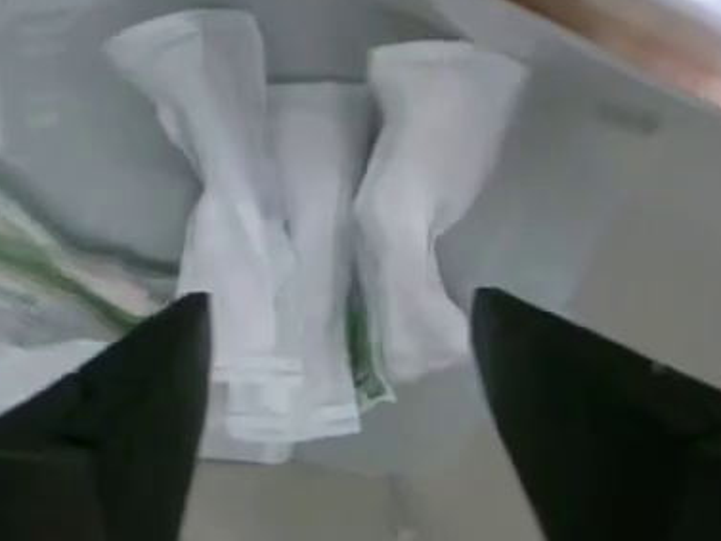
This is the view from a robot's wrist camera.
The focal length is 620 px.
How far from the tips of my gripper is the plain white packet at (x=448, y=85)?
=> 2.2 inches
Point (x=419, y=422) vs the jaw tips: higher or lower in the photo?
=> lower
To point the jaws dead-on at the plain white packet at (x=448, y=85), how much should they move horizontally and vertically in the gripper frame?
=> 1.0 inches to the right, then 1.3 inches up
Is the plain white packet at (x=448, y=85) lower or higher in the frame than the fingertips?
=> higher
